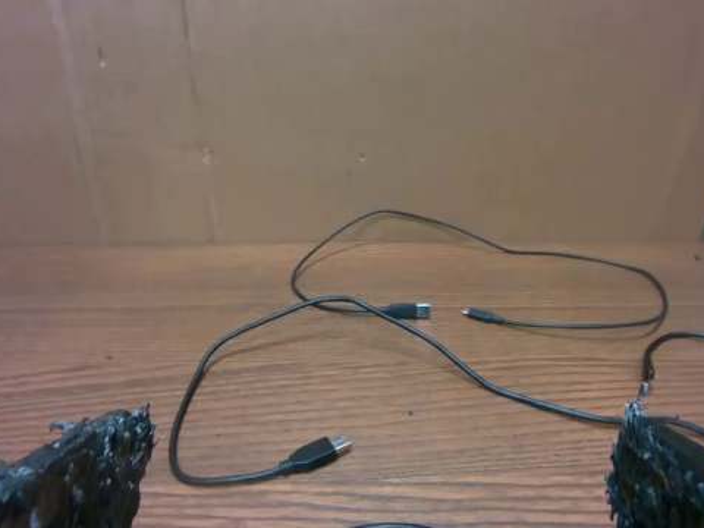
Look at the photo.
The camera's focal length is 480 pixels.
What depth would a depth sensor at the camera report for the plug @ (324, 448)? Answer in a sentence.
The plug @ (324, 448) is at a depth of 313 mm.

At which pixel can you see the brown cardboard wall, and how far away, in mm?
(361, 103), 561 mm

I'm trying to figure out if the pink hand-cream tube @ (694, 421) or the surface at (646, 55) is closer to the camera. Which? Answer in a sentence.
The camera can't see the pink hand-cream tube from here.

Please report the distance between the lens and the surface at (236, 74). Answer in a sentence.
The picture puts the surface at (236, 74) at a depth of 553 mm.

